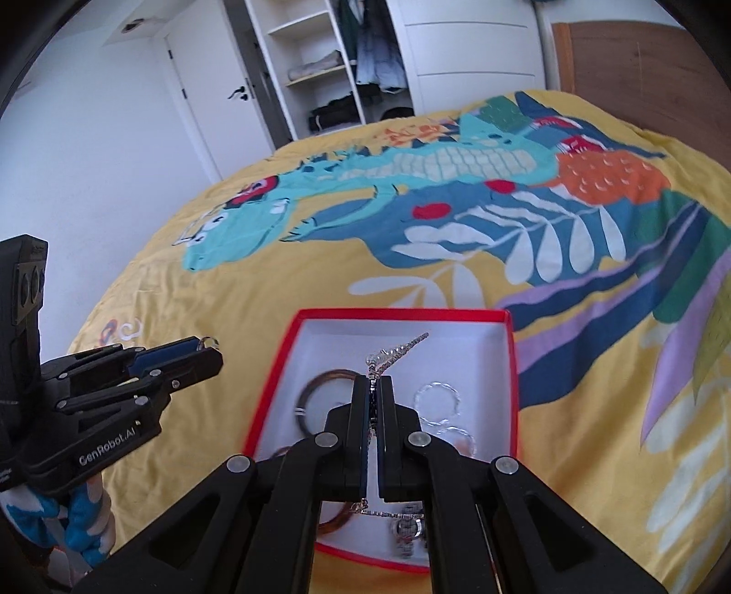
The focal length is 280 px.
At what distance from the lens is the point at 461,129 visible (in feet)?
2.291

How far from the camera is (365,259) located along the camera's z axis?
36.3cm

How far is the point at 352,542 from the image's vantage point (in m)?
0.160

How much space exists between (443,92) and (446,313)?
1.391 metres

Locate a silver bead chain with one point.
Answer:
(395, 351)

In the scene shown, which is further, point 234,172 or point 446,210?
point 234,172

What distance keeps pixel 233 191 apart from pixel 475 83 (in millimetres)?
1236

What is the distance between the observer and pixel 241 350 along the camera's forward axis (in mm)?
319

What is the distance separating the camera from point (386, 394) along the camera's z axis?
0.104 meters

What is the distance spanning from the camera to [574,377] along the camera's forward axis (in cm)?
19.0

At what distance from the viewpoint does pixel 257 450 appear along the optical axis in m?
0.208

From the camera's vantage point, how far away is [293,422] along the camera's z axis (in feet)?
0.787

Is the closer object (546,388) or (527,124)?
(546,388)

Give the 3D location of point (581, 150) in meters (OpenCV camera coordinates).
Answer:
(0.438, -0.338, 0.391)

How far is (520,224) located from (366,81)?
1324 mm

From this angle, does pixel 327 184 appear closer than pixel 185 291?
No

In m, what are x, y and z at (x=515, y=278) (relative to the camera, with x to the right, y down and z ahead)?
(0.155, -0.036, 0.277)

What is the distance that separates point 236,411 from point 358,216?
34.7 cm
